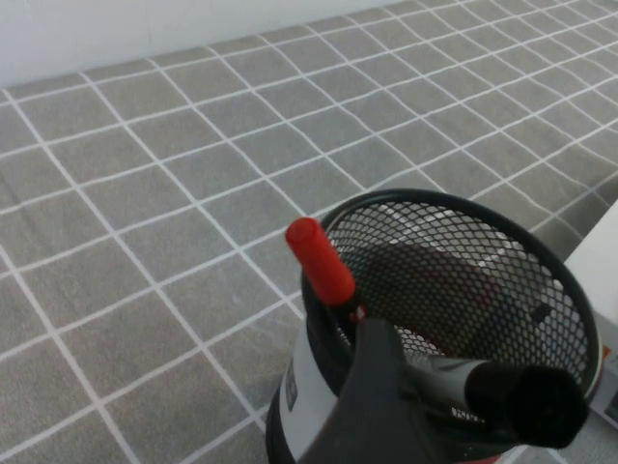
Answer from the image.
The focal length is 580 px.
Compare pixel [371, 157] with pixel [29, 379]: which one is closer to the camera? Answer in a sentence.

Comparing how far pixel [371, 157] and pixel [29, 379] are from the camera, the nearer is pixel [29, 379].

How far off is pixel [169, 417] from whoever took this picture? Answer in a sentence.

Pixel [169, 417] lies at roughly 23.7 centimeters from the camera.

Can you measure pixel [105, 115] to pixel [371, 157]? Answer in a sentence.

Going straight from pixel [105, 115] to pixel [371, 157] covers 16.7 centimeters.

